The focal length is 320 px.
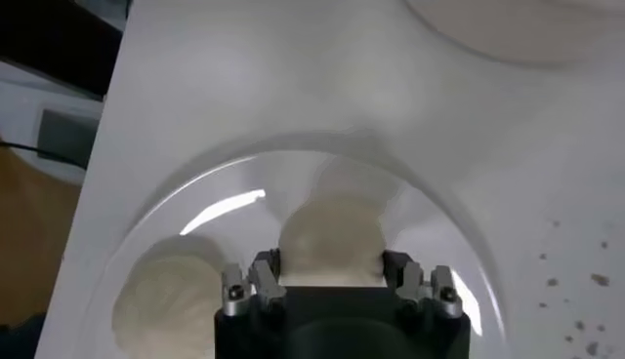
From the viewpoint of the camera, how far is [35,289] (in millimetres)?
1006

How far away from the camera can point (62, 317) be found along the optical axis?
260 millimetres

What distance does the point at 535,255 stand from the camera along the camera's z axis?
27.2 centimetres

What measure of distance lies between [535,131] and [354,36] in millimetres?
182

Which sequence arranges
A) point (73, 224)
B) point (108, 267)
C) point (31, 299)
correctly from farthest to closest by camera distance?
point (31, 299) → point (73, 224) → point (108, 267)

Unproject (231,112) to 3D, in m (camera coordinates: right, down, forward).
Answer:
(-0.073, -0.059, 0.278)

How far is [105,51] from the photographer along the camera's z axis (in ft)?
2.360

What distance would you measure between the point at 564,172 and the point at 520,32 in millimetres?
131

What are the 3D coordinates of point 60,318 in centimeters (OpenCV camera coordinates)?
(-21.0, 11.3, 26.0)

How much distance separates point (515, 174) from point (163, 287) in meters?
0.294

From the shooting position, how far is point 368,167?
24.6cm

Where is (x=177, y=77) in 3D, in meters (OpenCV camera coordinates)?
(-0.122, -0.091, 0.280)

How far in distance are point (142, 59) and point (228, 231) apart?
0.171m

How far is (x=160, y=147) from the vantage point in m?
0.274

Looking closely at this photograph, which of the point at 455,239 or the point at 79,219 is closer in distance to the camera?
the point at 455,239

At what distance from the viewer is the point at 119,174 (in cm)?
27.1

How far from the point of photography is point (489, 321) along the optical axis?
0.245 meters

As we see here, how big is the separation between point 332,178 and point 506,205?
156mm

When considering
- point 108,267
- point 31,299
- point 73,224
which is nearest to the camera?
point 108,267

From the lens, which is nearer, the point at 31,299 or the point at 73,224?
the point at 73,224

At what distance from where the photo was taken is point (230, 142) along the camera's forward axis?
275 millimetres

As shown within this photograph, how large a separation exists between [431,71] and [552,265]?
0.198m

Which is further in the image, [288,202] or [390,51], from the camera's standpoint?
[390,51]
